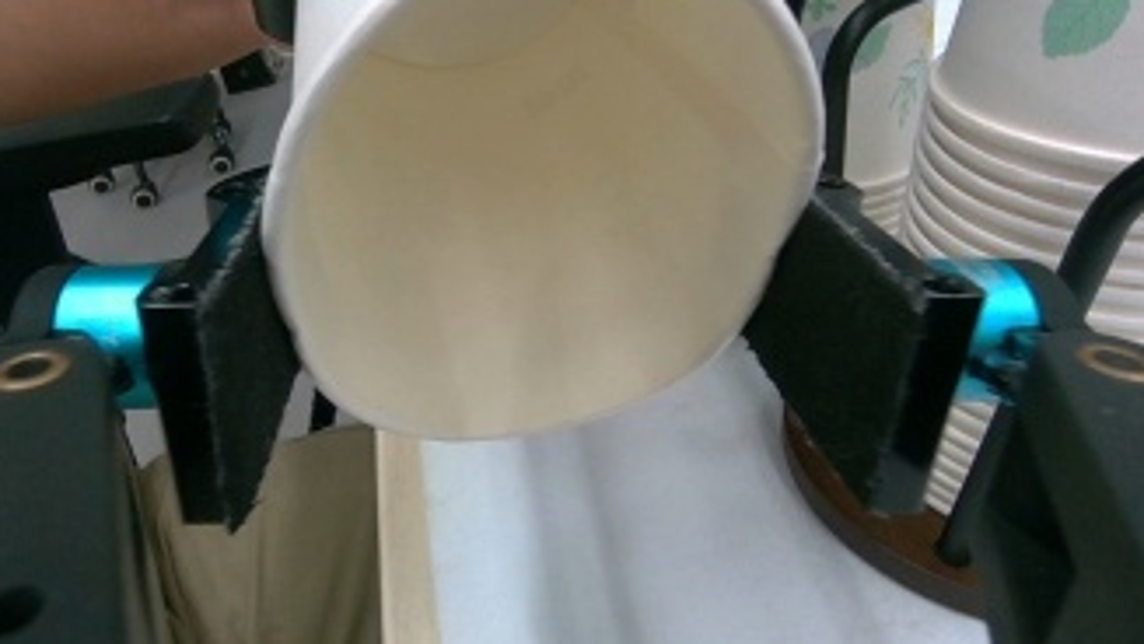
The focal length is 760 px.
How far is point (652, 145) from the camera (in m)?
0.11
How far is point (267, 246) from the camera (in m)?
0.08
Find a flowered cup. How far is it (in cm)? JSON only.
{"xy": [551, 148], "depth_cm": 12.9}
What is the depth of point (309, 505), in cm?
37.6
